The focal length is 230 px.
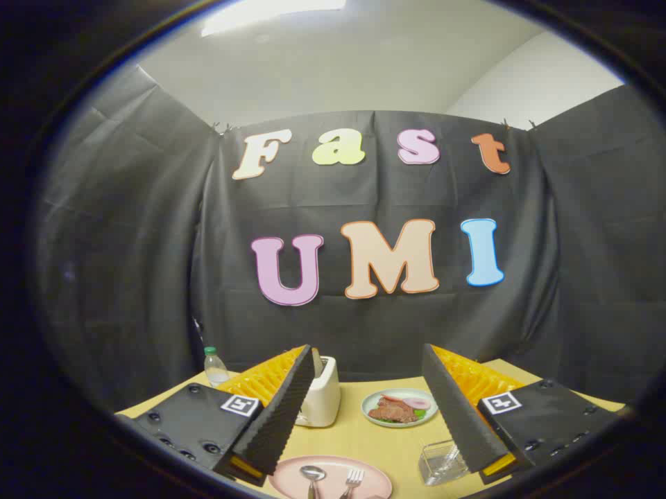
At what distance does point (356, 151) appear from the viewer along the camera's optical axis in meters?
0.94

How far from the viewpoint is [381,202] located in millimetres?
860

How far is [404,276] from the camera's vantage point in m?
0.78

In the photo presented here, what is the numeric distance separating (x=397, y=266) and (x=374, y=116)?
90.0cm

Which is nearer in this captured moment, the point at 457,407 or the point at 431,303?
the point at 457,407

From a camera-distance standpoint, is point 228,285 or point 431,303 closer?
point 431,303

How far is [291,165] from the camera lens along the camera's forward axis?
3.197ft

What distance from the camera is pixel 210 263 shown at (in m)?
0.92

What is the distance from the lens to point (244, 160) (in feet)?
3.41

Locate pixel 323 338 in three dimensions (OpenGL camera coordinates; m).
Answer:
(-0.046, -0.374, -0.782)

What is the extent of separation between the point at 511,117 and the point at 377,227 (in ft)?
4.27

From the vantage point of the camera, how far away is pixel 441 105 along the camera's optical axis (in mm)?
1343

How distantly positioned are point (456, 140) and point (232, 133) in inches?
49.93

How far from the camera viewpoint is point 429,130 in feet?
3.00

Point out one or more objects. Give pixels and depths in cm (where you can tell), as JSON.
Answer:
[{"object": "toaster", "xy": [322, 402], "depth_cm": 38.8}, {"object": "water bottle", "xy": [215, 368]}, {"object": "tabletop", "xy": [379, 440]}, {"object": "food plate", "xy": [399, 407], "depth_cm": 40.7}, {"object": "pink plate", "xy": [372, 478]}, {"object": "spoon", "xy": [312, 475]}]

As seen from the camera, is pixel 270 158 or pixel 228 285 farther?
pixel 270 158

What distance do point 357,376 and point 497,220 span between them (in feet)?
3.04

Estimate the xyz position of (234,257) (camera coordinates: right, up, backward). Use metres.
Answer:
(-0.429, -0.034, -0.916)
